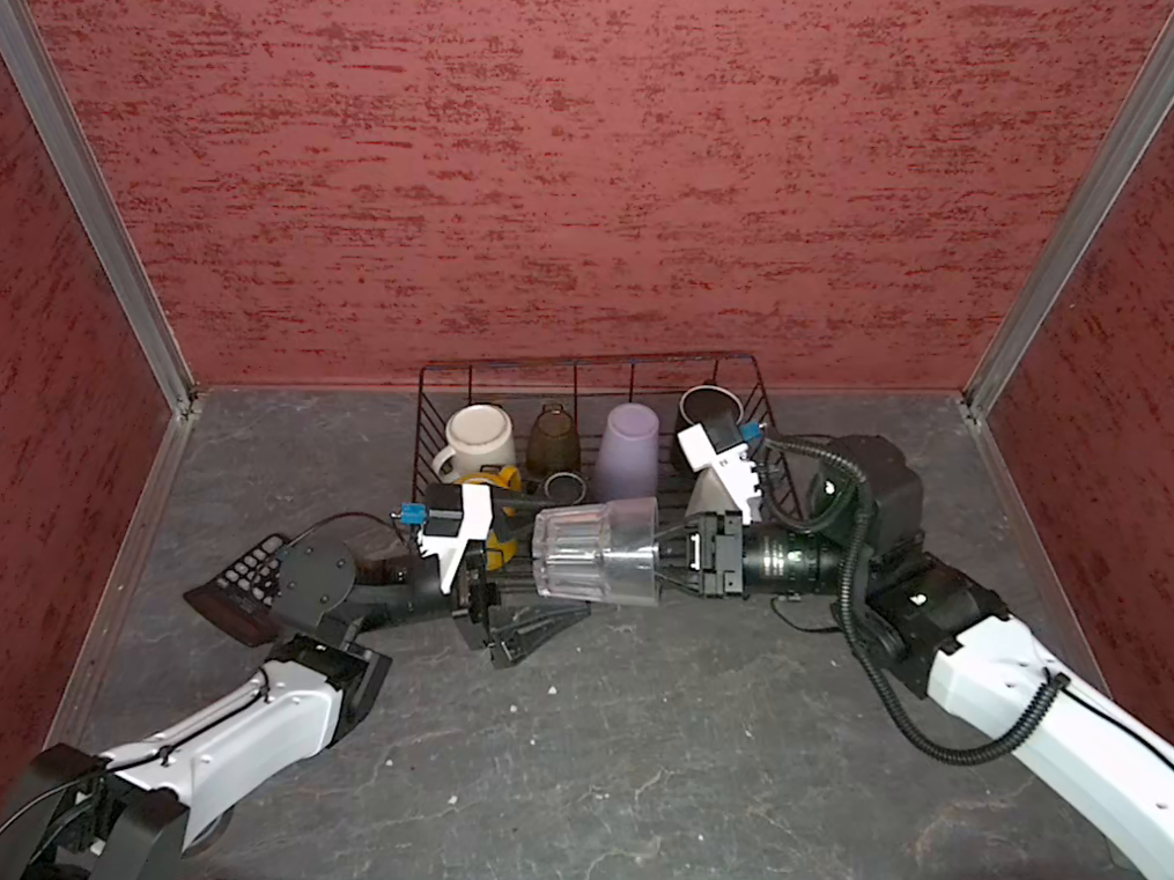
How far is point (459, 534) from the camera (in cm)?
60.3
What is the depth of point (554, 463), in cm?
107.1
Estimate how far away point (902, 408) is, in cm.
124.5
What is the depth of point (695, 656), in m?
0.974
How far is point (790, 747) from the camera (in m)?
0.904
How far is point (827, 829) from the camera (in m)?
0.853
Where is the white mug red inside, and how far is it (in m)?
(478, 437), 1.046 m
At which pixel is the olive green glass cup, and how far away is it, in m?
(553, 440), 1.054 m
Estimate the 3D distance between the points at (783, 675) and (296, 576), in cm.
59.8
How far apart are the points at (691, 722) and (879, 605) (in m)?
0.391
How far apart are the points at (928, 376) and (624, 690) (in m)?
0.703
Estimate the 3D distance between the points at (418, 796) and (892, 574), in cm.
53.2
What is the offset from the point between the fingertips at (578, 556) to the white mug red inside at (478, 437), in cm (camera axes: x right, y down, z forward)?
-11.1, -11.1, 37.2
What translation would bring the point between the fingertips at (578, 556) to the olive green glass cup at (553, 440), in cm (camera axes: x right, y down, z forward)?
-1.7, -10.9, 38.0
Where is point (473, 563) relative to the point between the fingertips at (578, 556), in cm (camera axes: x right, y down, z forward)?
-8.4, 0.5, -1.0
